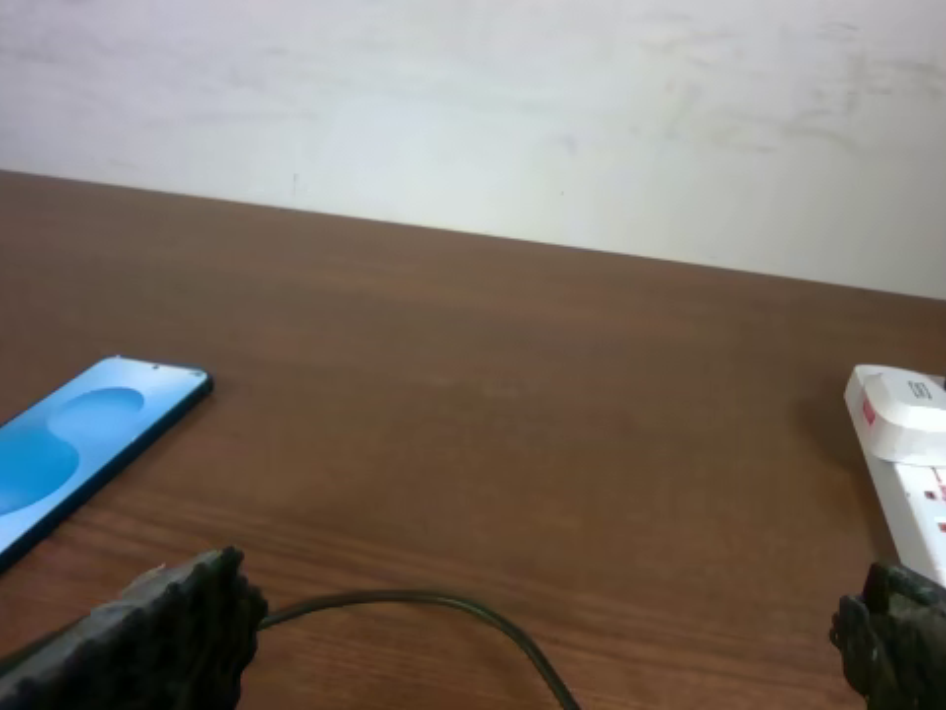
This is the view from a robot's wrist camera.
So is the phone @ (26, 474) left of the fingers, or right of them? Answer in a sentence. Relative to the gripper, the phone @ (26, 474) is on the left.
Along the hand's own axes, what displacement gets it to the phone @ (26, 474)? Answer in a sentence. You'd move 25.6 cm to the left, 10.8 cm down and 17.9 cm forward.
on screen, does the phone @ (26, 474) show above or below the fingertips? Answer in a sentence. In the photo, the phone @ (26, 474) is above the fingertips.
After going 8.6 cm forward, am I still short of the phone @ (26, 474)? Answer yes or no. yes
